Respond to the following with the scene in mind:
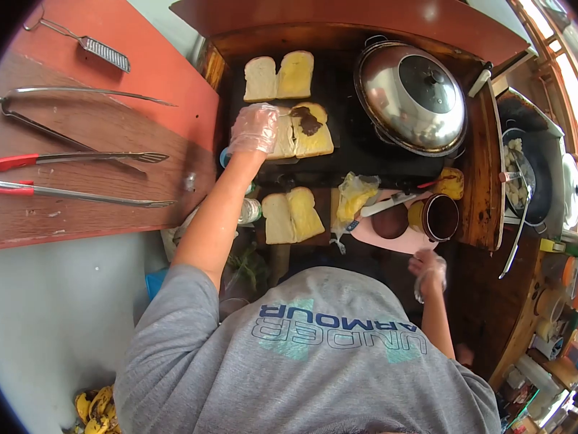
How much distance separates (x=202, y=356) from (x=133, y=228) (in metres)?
0.273

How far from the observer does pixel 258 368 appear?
0.622 ft

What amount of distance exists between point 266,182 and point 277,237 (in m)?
0.181

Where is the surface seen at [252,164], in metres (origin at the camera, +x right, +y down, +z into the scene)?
(-0.065, -0.093, 0.390)

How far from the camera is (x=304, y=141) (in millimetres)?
523

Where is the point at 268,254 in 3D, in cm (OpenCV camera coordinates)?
(-11.1, 19.9, 117.3)

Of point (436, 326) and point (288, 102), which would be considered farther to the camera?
point (288, 102)

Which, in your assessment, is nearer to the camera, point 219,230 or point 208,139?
point 219,230

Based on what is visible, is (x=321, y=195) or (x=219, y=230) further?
(x=321, y=195)

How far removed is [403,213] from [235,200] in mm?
517

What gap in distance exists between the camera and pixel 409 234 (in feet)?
2.103

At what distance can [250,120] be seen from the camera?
383mm

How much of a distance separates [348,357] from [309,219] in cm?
48.4

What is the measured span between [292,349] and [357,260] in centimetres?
121.7

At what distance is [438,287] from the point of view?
42.3cm

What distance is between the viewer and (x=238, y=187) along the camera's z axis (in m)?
0.385

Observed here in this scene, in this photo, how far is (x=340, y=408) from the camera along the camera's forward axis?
0.464 feet

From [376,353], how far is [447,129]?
52.8 centimetres

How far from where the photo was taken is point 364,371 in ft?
0.614

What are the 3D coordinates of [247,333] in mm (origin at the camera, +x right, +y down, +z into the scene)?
(-51, 136, 233)

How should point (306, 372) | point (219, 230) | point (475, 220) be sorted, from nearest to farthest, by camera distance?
point (306, 372) < point (219, 230) < point (475, 220)

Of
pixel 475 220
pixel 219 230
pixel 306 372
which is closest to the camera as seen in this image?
pixel 306 372

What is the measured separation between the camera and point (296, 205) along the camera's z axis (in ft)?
2.183
